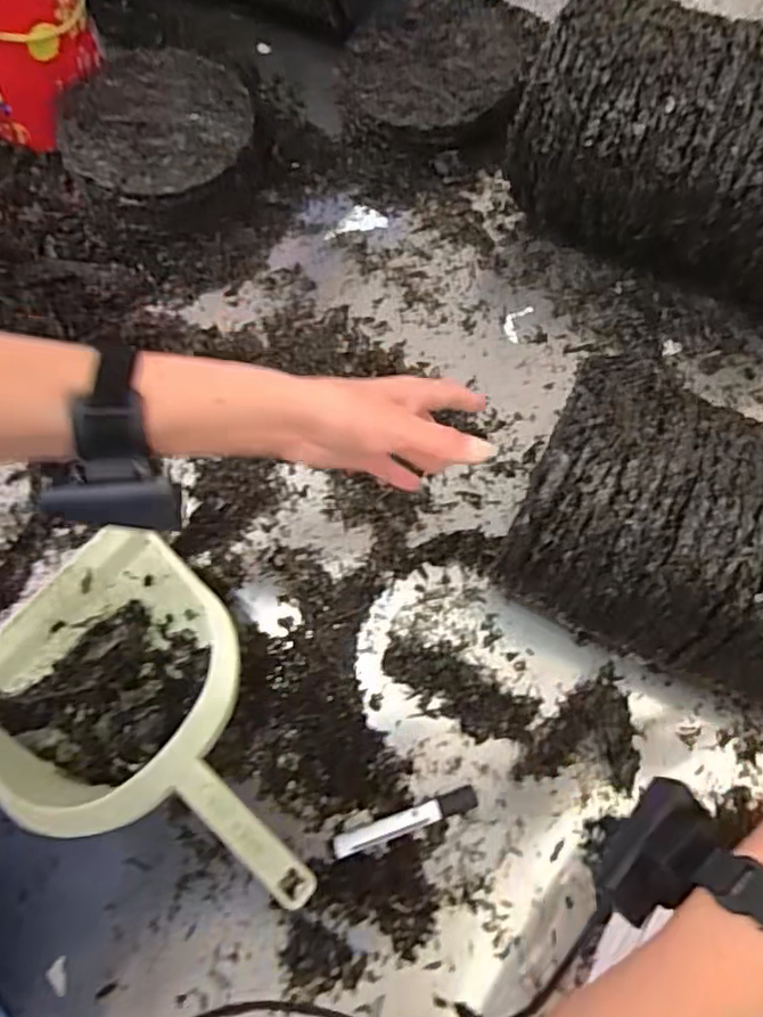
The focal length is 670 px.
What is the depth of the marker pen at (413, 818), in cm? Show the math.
Edge pixels: (332, 852), (477, 794)
Physical size across the view: about 13.0 cm
Size in pixels = sqrt((477 - 332)^2 + (852 - 794)^2) = 156 px
Depth = focal length * physical size / size in pixels = 670 * 13.0 / 156 = 55.8 cm
